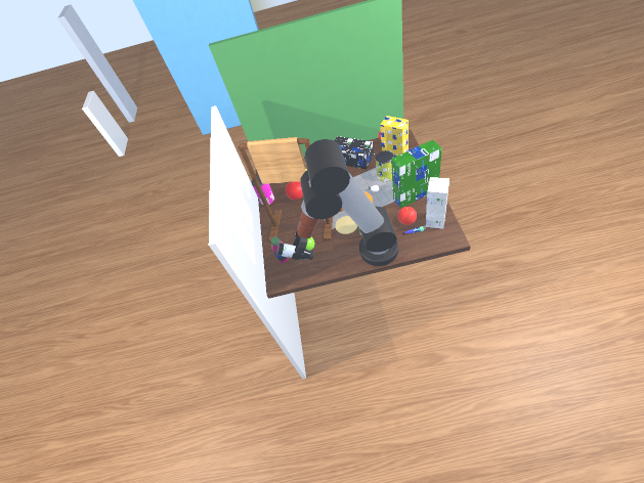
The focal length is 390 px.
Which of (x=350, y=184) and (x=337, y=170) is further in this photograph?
(x=350, y=184)

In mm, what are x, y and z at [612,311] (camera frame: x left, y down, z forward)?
(-1513, 363, 2032)

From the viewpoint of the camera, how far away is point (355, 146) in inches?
66.15

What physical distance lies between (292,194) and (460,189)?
1539 millimetres

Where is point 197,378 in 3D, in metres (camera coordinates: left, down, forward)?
(0.714, 0.780, 2.226)

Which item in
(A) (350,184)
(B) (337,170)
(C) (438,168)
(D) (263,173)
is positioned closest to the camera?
(B) (337,170)

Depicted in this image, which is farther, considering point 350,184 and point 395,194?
point 395,194

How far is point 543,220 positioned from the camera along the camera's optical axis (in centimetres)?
243.2

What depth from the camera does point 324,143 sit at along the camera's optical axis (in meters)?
1.062

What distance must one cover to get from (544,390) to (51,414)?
105.29 inches

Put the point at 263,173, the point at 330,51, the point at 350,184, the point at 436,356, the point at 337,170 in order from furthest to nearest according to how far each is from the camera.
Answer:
the point at 436,356
the point at 330,51
the point at 263,173
the point at 350,184
the point at 337,170

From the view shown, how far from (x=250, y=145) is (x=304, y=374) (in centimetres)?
133.1

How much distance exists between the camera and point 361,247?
1414 mm

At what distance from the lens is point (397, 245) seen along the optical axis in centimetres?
139.3

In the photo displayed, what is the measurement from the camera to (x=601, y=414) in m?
1.773

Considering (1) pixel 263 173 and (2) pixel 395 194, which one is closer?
(1) pixel 263 173

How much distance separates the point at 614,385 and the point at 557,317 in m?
0.379

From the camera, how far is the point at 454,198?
266.4 cm

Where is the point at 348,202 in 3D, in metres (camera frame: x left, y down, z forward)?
(-0.078, -0.116, 1.142)

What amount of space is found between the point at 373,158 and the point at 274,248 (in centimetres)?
64.5

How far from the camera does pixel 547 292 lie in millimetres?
2156

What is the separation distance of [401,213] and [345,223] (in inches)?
8.81

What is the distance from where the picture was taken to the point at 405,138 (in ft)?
5.328
